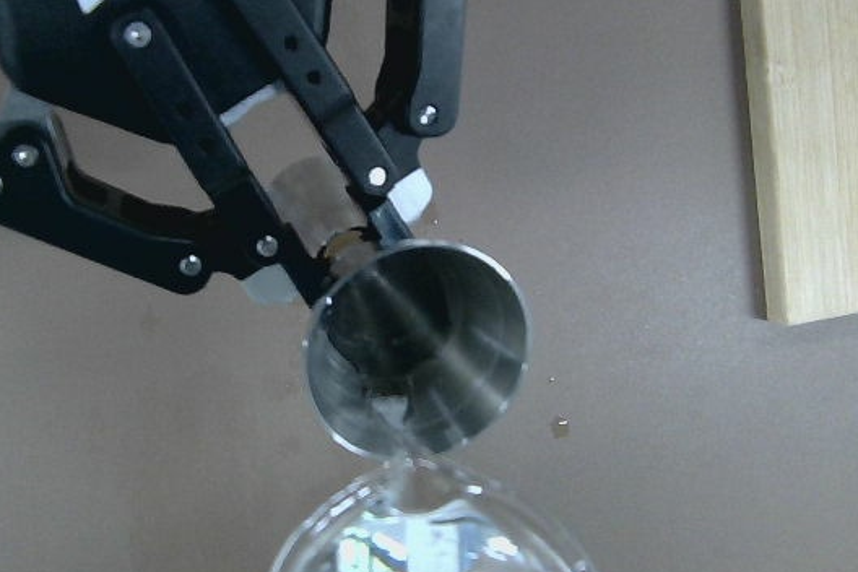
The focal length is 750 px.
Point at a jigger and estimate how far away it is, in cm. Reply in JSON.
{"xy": [418, 337], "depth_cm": 17.8}
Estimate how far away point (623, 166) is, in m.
0.42
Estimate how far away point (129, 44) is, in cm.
15.6
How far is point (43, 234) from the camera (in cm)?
16.9
